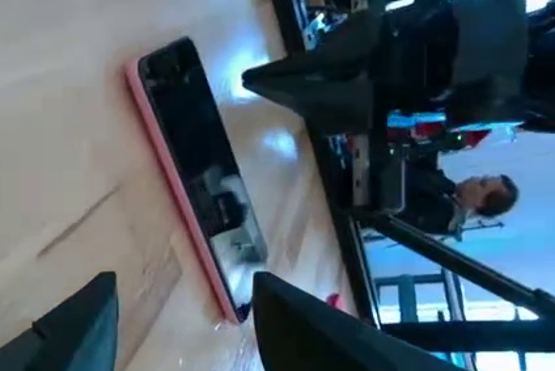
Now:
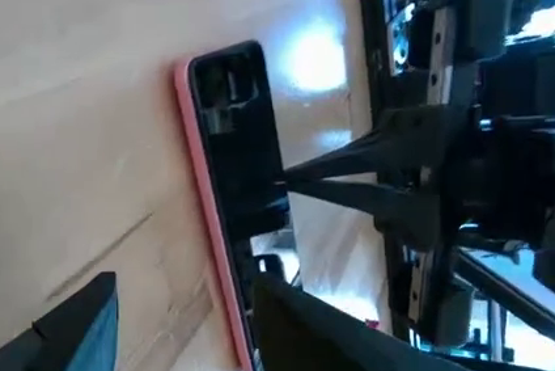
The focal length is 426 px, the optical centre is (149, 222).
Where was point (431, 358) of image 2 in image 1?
on the gripper
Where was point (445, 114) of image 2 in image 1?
moved
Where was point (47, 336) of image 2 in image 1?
on the gripper
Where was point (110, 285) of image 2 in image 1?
on the gripper
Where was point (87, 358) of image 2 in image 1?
on the gripper
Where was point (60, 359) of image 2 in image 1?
on the gripper
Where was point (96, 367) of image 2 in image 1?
on the gripper
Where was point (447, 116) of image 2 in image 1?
moved
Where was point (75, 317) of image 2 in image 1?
on the gripper
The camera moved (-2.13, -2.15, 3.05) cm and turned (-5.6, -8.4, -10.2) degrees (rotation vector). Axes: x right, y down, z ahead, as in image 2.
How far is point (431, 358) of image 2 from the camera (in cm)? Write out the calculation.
In image 1: it moves with the camera, so can't triangulate
Depth ≈ 6.4 cm
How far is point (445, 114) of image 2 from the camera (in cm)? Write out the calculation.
In image 1: it moved, so can't triangulate
Depth ≈ 20.6 cm
